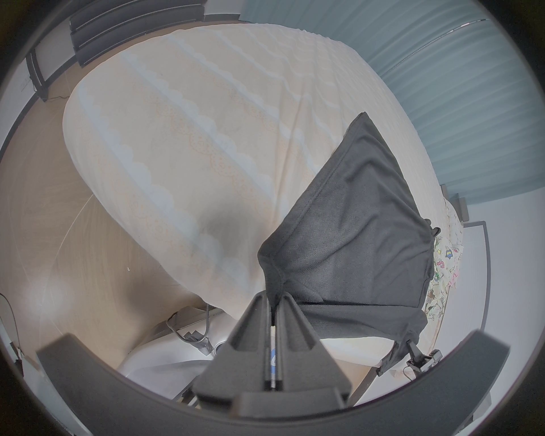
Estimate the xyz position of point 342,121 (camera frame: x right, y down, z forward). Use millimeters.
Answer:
(123, -168, 214)

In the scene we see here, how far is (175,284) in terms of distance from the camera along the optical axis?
42.9 centimetres

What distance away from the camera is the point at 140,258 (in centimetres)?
39.2

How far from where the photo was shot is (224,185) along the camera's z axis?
4.90 inches

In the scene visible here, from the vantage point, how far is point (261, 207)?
13.7cm

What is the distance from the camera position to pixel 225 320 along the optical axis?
0.282 m

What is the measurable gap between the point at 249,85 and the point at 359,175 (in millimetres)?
198

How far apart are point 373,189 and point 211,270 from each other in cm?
24.9

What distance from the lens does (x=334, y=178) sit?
16.7cm

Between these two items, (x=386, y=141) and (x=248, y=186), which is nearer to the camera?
(x=248, y=186)

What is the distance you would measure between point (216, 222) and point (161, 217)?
46 millimetres

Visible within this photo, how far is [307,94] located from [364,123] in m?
0.127

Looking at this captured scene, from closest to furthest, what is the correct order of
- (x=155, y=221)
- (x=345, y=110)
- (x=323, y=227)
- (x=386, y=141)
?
(x=155, y=221) → (x=323, y=227) → (x=345, y=110) → (x=386, y=141)

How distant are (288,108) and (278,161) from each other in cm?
9.4

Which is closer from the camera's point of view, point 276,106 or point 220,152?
point 220,152

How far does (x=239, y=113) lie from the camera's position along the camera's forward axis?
5.51 inches

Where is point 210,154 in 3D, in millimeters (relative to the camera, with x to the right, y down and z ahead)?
(-56, -58, 122)

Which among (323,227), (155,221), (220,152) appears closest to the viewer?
(155,221)

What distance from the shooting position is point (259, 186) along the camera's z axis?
138 mm

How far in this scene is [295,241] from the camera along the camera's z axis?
5.36 inches

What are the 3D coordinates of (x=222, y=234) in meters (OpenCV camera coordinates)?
(-0.041, 0.013, 0.120)

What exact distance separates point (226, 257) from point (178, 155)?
9.8cm

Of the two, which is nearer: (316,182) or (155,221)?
(155,221)
